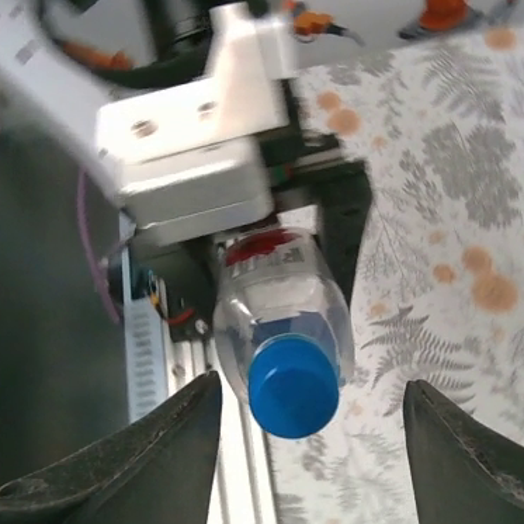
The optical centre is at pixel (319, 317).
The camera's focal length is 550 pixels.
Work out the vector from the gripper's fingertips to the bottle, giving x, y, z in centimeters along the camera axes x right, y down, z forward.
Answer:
(-1.1, -1.2, 4.1)
